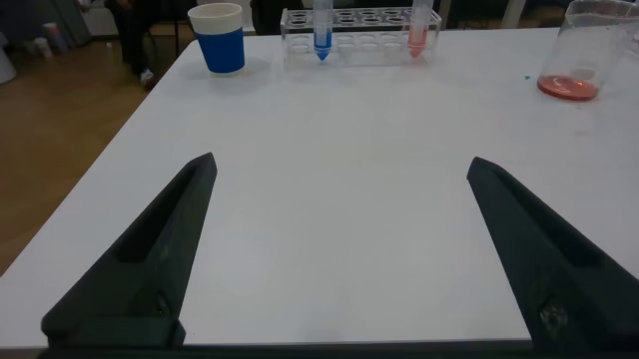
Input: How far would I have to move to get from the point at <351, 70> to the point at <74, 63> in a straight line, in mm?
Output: About 2749 mm apart.
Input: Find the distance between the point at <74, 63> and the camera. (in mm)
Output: Close to 2403 mm.
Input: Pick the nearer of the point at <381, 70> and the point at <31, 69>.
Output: The closer one is the point at <381, 70>.
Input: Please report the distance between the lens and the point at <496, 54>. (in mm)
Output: The depth is 541 mm.
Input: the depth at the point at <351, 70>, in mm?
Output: 506 mm from the camera.
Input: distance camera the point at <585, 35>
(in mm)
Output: It's 375 mm away.
